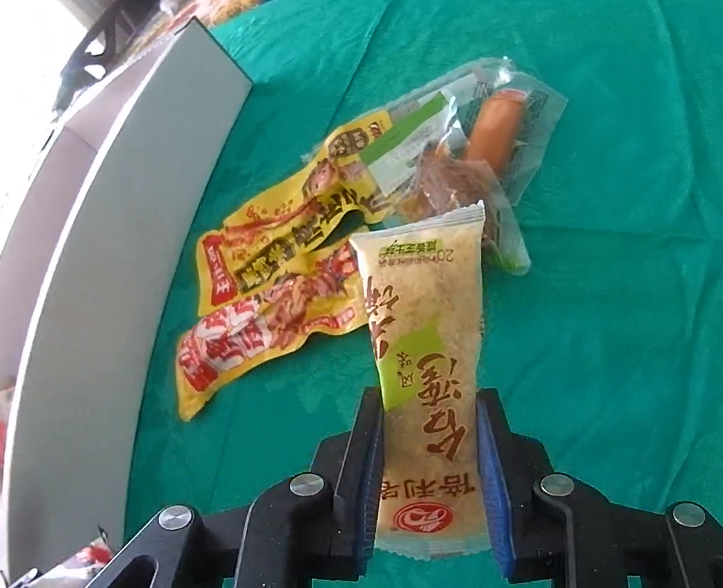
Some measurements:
depth of the long beige snack bar at column 428, row 380 Answer: 4.2 inches
depth of the spot at column 423, row 189 Answer: 8.0 inches
depth of the spot at column 181, row 175 Answer: 12.8 inches
depth of the spot at column 452, row 504 Answer: 3.8 inches
depth of the spot at column 547, row 240 Answer: 7.4 inches
depth of the spot at column 306, row 428 Answer: 8.4 inches
If I'm looking through this camera, how far away is the spot at column 695, row 50? Answer: 7.0 inches
Say whether the spot at column 537, row 430 is located less than 3.9 inches from the camera that shot this. Answer: No
